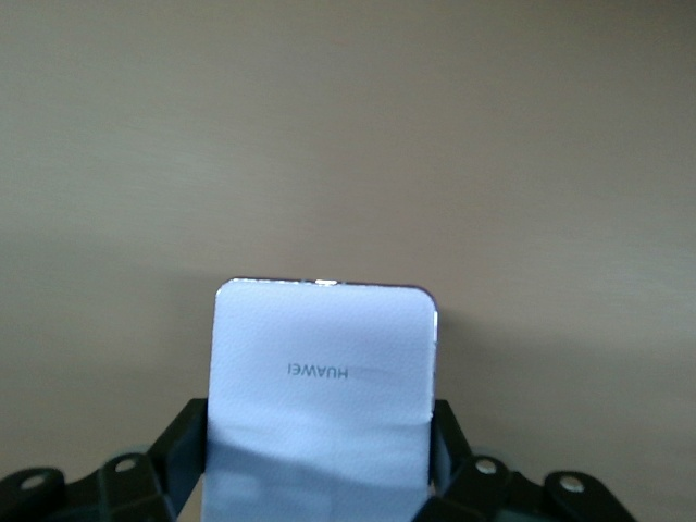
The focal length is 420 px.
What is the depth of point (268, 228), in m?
0.201
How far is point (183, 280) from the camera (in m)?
0.200
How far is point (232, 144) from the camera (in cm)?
20.1
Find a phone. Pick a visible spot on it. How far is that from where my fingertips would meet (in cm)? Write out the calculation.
Where the fingertips would meet: at (323, 415), depth ≈ 16.4 cm
Phone: at (322, 392), depth ≈ 13.3 cm
Forward = object depth − fingertip depth = 13.3 − 16.4 = -3.1 cm
Right of the fingertips ≈ 0.2 cm
Down from the fingertips ≈ -1.9 cm
Straight-line distance = √(forward² + right² + down²) = √((-3.1)² + 0.2² + (-1.9)²) = 3.6 cm
